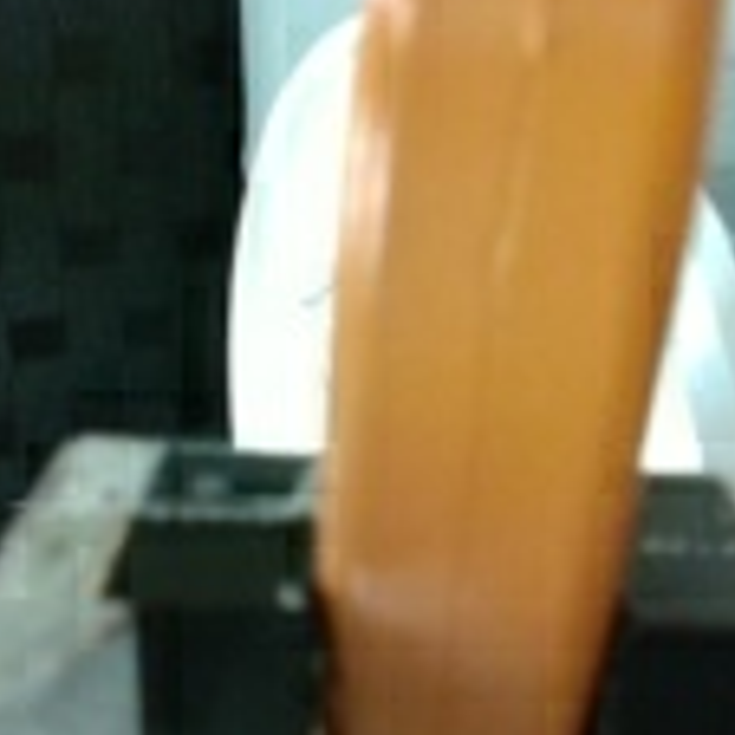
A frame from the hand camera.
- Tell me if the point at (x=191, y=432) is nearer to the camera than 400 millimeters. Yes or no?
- No
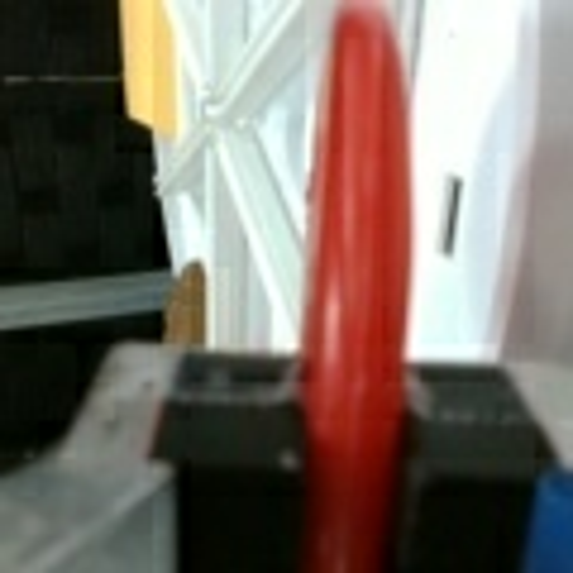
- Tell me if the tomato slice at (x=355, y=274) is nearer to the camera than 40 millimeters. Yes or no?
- No
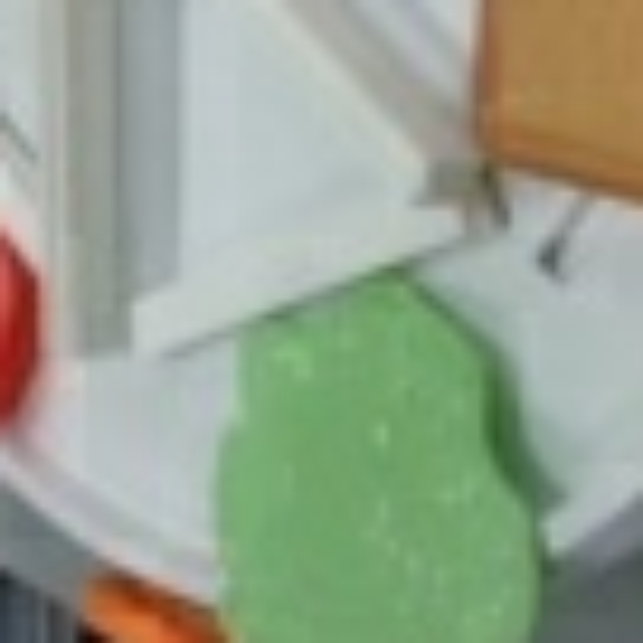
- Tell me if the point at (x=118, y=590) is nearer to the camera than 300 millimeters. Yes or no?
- No
